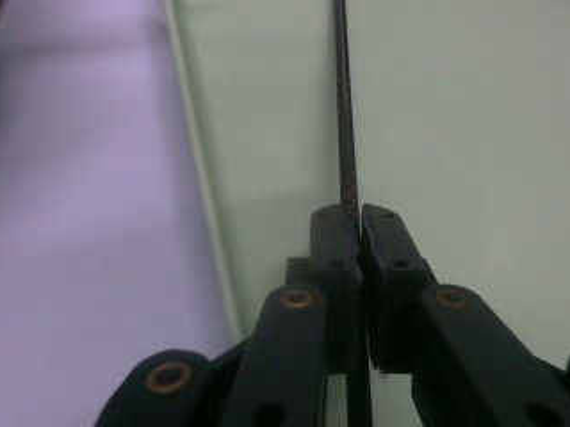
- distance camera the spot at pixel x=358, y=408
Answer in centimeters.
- approx. 7.6cm
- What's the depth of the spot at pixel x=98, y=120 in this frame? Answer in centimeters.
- approx. 12.7cm
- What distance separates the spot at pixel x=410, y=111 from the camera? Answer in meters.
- approx. 0.154m
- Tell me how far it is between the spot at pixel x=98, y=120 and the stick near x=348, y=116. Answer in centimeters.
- approx. 8.3cm
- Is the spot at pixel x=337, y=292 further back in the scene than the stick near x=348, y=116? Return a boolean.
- false
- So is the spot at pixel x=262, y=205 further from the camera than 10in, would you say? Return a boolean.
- false
